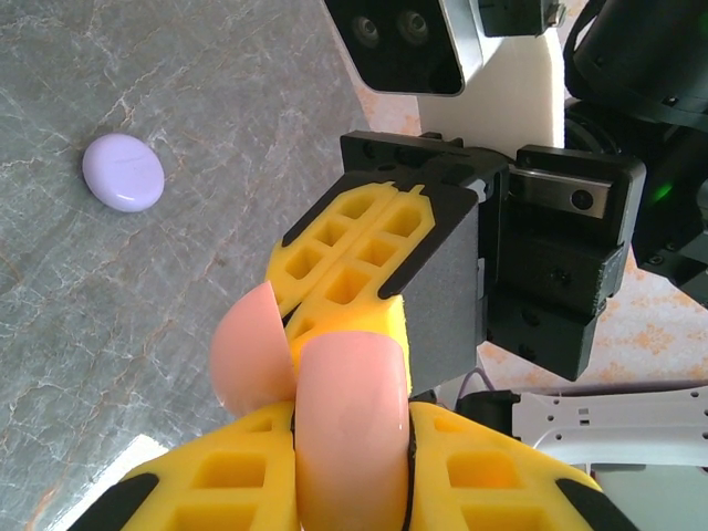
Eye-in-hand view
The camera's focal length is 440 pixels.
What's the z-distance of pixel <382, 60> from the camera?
Depth: 4.8 inches.
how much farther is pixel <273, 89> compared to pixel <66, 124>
The gap is 7.1 inches.
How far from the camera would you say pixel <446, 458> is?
I'd say 2.6 inches.
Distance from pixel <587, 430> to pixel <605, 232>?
Estimated: 13.4 inches.
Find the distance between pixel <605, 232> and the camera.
I'd say 4.7 inches.
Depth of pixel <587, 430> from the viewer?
Looks like 15.3 inches.
